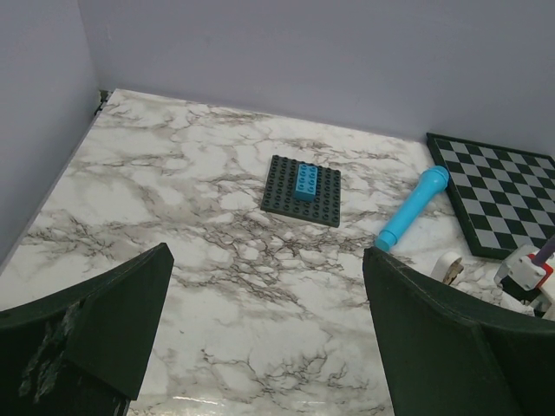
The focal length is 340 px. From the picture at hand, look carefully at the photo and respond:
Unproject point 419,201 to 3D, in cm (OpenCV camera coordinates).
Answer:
(23.6, -1.8, 57.3)

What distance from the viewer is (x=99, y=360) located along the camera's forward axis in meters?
0.09

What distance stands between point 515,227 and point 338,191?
1.063 feet

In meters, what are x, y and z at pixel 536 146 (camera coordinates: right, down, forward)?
(0.588, -0.152, 0.770)

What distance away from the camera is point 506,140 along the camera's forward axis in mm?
760

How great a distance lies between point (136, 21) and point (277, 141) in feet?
1.05

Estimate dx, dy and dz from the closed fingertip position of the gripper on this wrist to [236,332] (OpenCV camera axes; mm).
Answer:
(-46, 126, 257)

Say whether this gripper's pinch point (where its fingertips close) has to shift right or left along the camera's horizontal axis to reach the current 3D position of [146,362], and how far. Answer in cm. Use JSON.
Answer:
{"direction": "left", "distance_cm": 4.3}

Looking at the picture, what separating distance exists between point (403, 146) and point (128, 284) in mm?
716

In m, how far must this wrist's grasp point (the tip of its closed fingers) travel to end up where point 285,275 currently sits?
0.33

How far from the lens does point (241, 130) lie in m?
0.66

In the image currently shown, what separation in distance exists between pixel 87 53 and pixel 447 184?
70.2cm

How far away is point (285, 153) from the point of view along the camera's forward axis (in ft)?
2.09

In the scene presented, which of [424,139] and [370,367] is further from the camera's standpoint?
[424,139]

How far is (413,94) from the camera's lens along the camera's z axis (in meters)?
0.68

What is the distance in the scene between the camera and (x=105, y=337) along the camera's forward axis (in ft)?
0.31

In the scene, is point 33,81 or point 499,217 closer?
point 33,81

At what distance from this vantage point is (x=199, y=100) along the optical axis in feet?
2.28

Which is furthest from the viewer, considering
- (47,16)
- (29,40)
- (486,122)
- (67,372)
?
(486,122)

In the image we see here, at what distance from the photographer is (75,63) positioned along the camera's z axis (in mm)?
578

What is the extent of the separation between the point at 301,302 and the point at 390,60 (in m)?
0.47

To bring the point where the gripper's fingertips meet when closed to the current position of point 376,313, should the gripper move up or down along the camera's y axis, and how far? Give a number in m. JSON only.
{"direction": "down", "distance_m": 0.020}

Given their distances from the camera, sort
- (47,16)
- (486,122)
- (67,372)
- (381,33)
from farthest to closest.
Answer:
(486,122), (381,33), (47,16), (67,372)

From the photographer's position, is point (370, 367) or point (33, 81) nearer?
point (370, 367)

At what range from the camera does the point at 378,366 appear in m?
0.41

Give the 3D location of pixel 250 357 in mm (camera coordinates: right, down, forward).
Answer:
(-34, 168, 391)

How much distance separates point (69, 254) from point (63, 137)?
0.24 meters
